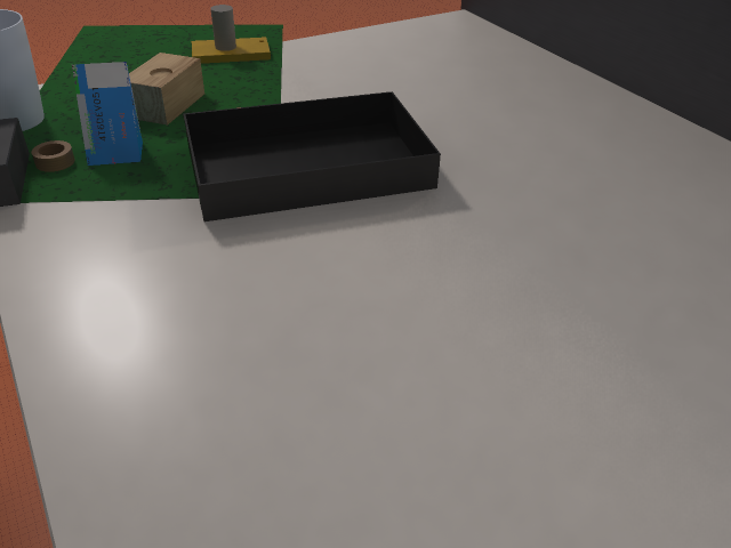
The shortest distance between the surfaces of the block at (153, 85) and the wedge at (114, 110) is 0.057 metres.
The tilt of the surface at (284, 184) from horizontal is 90°.
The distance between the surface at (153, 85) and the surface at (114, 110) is 0.094 metres.
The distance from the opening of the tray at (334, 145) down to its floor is 0.046 metres.
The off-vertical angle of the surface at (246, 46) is 90°.
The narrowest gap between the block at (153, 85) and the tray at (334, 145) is 0.077 metres.
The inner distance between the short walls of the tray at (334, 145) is 0.284 metres.
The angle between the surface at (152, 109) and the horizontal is 90°.
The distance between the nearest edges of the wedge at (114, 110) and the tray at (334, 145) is 0.061 metres.
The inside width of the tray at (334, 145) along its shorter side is 0.180 metres.
